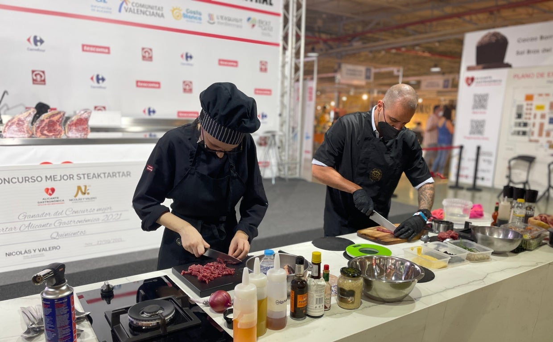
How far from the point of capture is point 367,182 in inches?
92.0

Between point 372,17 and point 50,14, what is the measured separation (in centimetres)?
729

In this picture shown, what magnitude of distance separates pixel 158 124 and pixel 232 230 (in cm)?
415

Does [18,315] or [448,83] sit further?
[448,83]

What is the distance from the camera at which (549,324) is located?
2059 millimetres

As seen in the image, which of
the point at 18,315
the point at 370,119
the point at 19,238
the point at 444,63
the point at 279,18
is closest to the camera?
the point at 18,315

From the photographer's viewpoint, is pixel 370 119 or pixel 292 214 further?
pixel 292 214

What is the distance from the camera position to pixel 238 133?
1514 millimetres

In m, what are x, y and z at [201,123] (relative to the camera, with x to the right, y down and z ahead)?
(-0.32, -0.20, 1.55)

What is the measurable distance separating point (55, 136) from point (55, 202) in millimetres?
956

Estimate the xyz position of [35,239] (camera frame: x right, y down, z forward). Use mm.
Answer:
(-2056, 583, 3127)

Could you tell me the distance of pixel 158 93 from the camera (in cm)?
554

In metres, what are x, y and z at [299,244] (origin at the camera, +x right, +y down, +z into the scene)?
(0.13, 0.41, 2.06)

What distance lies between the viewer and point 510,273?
1.76 metres

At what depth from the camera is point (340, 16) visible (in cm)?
1009

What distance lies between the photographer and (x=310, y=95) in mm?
9375

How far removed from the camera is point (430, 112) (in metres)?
17.2

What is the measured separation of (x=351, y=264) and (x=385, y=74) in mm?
16356

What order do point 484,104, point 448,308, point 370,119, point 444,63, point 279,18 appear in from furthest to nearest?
point 444,63
point 484,104
point 279,18
point 370,119
point 448,308

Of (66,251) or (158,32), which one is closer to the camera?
(66,251)

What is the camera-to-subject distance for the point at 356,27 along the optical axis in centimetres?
1109

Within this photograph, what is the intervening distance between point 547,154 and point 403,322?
7227 mm

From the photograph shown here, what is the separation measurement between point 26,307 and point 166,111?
4.68 m
